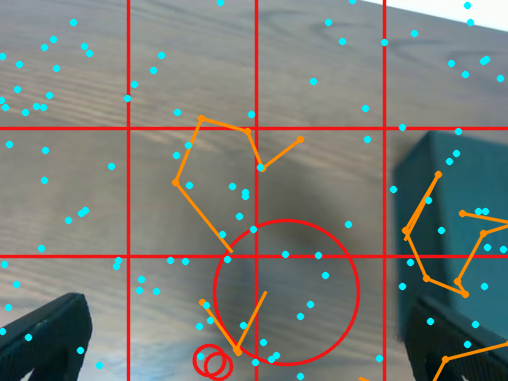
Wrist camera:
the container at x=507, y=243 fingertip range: 269 millimeters.
